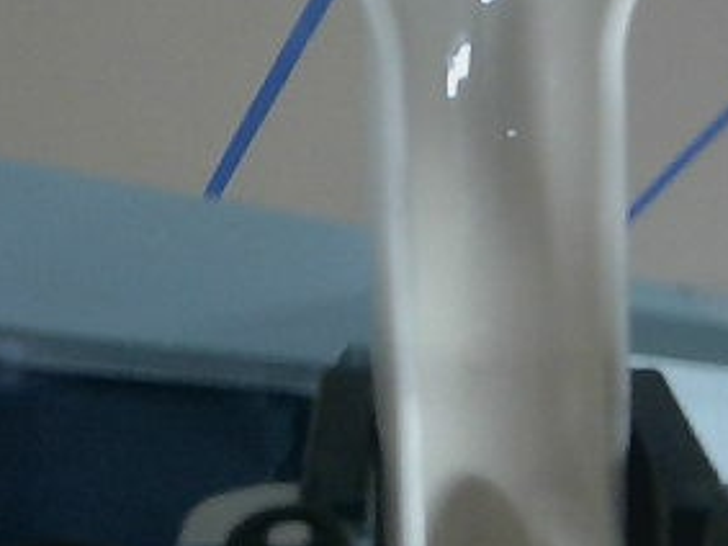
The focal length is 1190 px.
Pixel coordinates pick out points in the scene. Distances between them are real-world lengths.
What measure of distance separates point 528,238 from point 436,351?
17 millimetres

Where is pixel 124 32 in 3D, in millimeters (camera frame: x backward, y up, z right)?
(-498, 101, -101)

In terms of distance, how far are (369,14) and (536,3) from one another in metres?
0.02

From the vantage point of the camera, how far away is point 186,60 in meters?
0.52

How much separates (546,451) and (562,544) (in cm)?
1.1

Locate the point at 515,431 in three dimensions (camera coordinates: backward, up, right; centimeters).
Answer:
(-13.7, -1.8, 1.7)

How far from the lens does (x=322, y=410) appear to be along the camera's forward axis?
0.14 metres

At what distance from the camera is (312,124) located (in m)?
0.56

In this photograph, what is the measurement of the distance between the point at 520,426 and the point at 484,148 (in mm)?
32

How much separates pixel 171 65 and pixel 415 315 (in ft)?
1.31

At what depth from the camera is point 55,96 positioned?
0.52 m

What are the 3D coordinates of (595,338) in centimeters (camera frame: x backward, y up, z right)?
(-13.7, -0.8, 2.7)

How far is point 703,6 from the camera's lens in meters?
0.52

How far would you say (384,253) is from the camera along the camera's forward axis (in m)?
0.14

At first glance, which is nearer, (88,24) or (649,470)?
(649,470)

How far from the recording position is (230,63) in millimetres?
518

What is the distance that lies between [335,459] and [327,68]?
41.5 centimetres

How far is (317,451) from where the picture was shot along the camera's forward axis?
0.427 ft

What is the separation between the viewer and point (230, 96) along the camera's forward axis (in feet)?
1.76
